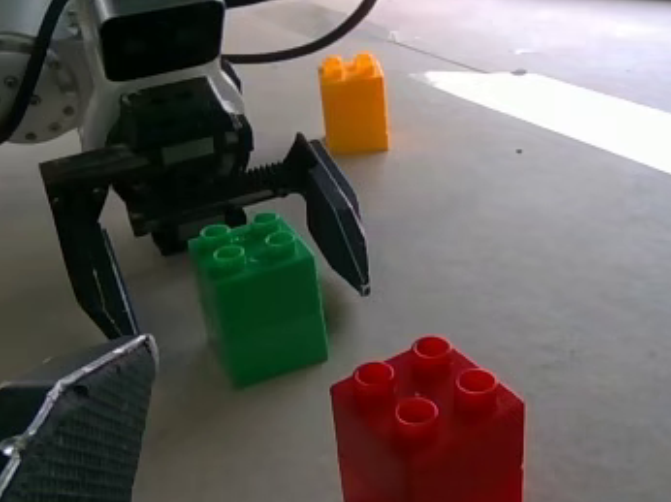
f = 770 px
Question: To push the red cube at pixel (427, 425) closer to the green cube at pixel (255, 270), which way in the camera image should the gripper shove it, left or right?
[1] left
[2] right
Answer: [1] left

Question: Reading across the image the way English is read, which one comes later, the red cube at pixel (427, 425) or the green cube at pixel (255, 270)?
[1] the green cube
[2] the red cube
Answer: [2] the red cube

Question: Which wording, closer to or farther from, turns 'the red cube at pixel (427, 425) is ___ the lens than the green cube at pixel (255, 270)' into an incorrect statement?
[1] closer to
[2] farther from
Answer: [2] farther from

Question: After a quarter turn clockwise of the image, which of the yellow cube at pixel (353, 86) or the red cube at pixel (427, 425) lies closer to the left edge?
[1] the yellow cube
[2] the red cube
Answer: [2] the red cube

